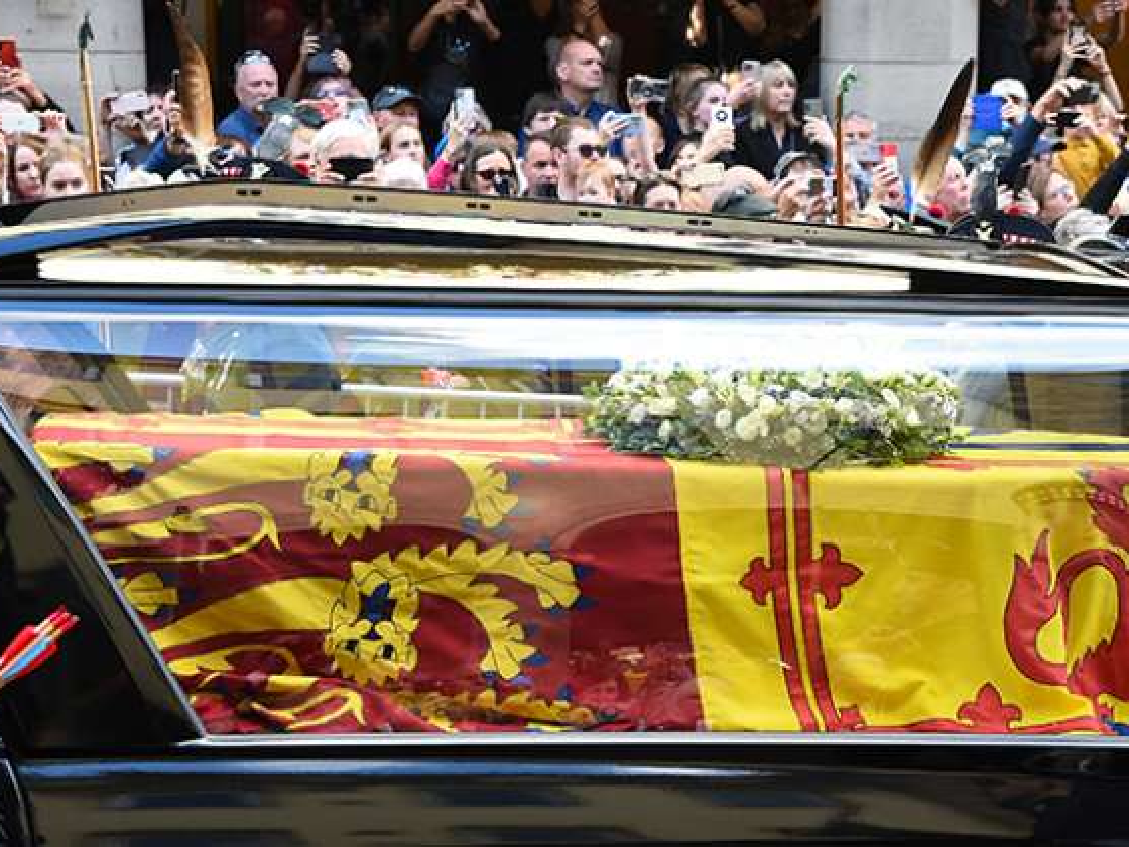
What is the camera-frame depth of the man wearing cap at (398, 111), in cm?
1014.8
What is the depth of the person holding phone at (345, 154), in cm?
840.6
